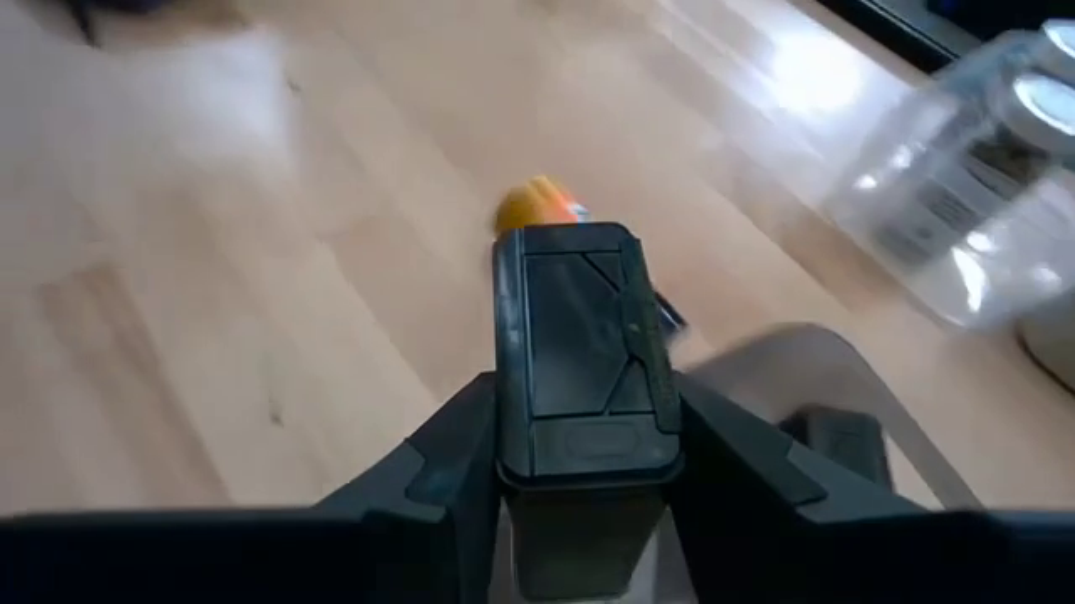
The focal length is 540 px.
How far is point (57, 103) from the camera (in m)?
0.333
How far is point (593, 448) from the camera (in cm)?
8.4
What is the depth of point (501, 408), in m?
0.087
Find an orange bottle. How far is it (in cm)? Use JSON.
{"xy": [538, 205], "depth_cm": 28.5}
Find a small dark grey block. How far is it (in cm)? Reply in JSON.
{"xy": [573, 336], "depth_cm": 9.4}
